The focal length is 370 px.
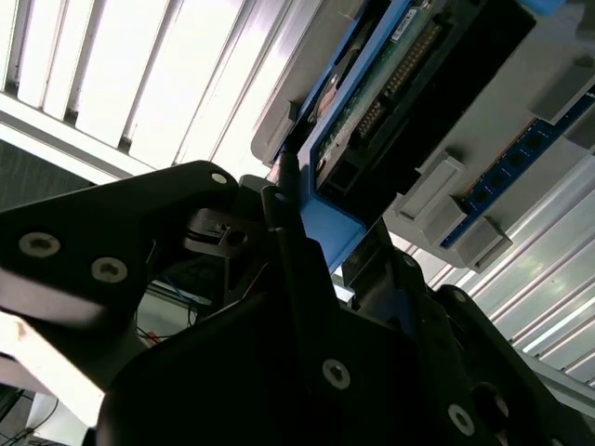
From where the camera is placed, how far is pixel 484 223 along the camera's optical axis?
11.05 inches

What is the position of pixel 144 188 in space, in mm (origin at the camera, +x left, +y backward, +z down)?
(37, -90, -8)

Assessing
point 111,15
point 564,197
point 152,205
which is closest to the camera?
point 152,205

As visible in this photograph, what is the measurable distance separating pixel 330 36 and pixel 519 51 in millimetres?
115

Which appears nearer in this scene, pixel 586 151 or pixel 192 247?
pixel 192 247

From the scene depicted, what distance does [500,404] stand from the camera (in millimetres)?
87

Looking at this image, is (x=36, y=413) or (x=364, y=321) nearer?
(x=364, y=321)

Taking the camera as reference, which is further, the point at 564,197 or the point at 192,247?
the point at 564,197

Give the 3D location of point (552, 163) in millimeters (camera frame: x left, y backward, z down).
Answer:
(-183, -260, -41)

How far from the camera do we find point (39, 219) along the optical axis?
6.9cm

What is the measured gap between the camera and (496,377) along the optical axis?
0.304 feet

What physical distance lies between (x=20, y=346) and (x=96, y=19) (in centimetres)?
23.0

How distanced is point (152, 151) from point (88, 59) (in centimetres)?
7.0

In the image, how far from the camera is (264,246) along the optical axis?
0.10 metres

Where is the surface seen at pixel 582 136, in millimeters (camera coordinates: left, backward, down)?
(-188, -239, -56)

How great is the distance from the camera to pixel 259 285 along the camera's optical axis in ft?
0.29

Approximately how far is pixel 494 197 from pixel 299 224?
0.649ft

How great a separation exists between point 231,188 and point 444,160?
0.19 metres

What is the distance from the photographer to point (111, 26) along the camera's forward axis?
22.7cm

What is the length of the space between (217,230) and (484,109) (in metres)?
0.21

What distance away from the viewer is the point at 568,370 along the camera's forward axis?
1.265ft

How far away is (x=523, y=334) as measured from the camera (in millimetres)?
359

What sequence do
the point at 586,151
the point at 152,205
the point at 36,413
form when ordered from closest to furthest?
the point at 152,205 → the point at 586,151 → the point at 36,413
